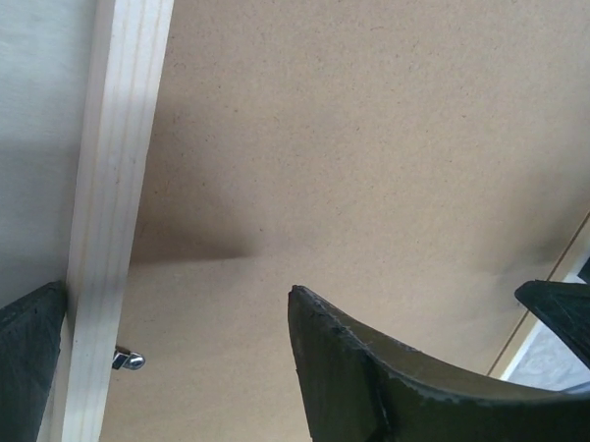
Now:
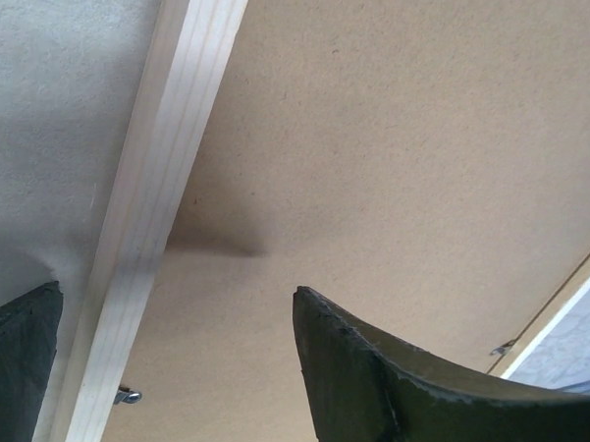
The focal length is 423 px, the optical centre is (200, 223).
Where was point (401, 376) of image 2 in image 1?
on the gripper
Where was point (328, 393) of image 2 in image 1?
on the gripper
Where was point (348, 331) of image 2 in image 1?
on the gripper
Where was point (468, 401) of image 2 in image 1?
on the gripper
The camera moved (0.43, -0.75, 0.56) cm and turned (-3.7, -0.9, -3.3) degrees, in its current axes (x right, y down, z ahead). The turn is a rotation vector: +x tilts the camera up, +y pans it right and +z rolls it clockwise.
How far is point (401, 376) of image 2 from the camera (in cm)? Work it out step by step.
Same point in image 1: it moves with the camera, so can't triangulate
Depth ≈ 7.3 cm
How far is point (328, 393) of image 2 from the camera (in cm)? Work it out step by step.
Same point in image 1: it moves with the camera, so can't triangulate
Depth ≈ 10.8 cm
